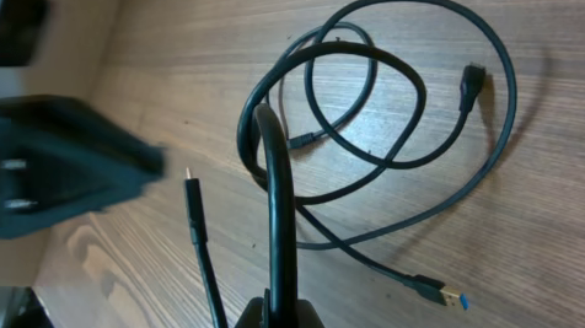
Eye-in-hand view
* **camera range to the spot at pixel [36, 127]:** 195 millimetres
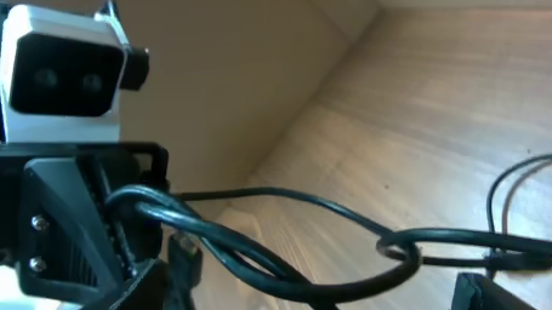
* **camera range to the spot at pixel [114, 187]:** 185 millimetres
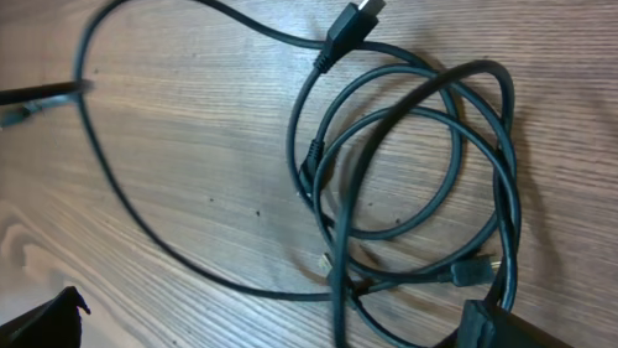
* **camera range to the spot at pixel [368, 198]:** 268 millimetres
